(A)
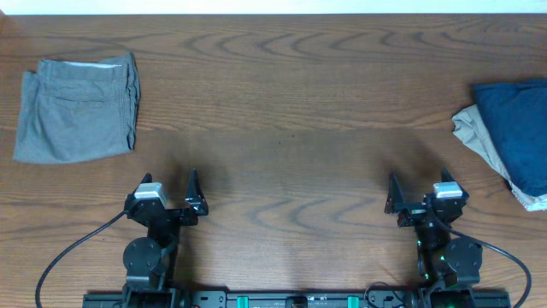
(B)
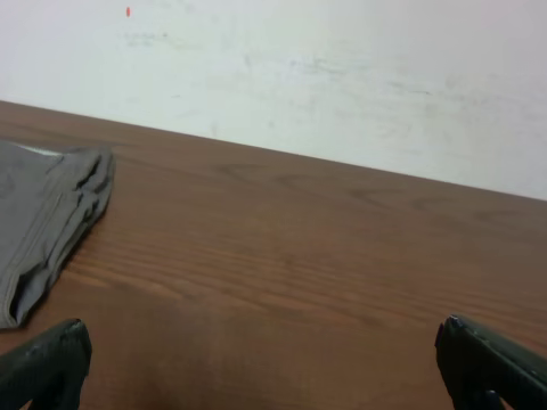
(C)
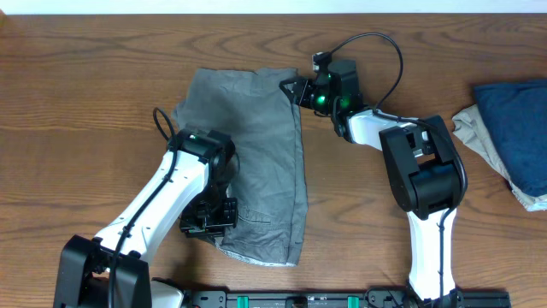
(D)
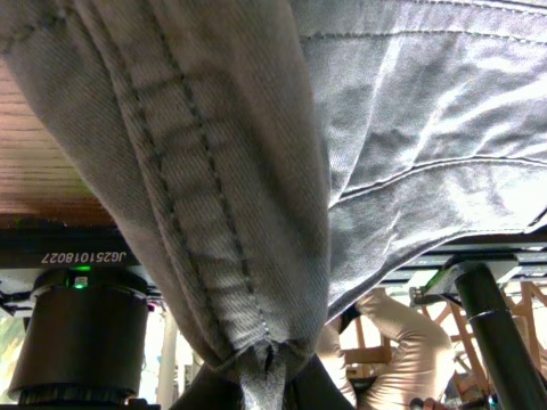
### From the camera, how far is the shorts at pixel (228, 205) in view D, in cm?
8.4

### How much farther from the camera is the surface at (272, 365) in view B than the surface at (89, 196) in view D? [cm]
8.5

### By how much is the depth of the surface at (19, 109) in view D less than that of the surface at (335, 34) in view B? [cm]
37.8

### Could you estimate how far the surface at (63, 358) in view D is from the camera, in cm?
19.5

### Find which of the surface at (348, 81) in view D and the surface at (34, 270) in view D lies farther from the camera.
surface at (34, 270) in view D

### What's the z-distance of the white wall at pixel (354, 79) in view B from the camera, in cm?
55.9

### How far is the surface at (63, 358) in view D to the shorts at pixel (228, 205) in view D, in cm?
17.2

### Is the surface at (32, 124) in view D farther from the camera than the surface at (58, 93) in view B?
No

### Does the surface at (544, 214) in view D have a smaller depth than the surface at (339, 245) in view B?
Yes

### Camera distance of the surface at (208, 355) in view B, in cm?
27.4

